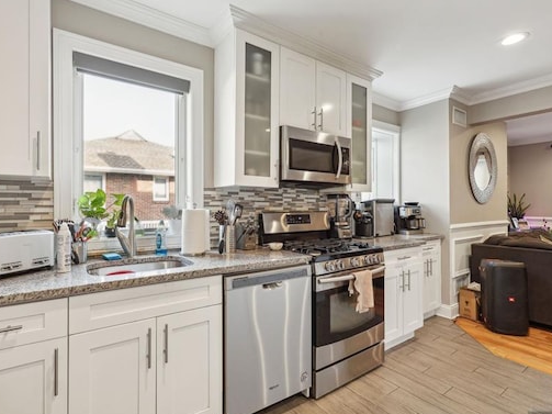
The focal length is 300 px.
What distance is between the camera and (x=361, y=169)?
3.09m

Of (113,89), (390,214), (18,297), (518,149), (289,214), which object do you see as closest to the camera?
(18,297)

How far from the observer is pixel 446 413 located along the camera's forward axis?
1975 mm

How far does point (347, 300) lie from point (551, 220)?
6.63 metres

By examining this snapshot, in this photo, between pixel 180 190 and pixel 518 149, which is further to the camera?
pixel 518 149

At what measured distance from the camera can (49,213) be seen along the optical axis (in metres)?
1.64

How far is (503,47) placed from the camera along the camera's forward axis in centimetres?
276

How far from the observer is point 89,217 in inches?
67.7

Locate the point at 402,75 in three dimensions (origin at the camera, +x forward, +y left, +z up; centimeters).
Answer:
(322, -127, 135)

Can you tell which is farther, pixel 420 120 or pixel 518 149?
pixel 518 149

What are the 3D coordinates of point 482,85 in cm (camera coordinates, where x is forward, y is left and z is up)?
(358, -225, 135)

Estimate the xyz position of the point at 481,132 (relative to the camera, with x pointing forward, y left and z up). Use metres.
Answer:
(4.14, -2.59, 0.96)

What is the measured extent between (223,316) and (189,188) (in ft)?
3.35

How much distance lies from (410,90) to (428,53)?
878mm

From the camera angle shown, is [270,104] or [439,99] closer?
[270,104]

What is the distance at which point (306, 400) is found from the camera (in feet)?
6.65

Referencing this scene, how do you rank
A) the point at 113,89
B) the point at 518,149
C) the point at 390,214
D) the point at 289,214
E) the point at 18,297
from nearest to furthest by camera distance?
1. the point at 18,297
2. the point at 113,89
3. the point at 289,214
4. the point at 390,214
5. the point at 518,149

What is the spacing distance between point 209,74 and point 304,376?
7.46ft

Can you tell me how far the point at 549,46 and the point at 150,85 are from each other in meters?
3.28

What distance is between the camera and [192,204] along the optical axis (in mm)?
2215

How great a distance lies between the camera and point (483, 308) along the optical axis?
3.49 metres

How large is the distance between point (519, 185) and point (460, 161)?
4387 millimetres

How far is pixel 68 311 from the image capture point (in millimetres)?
1169
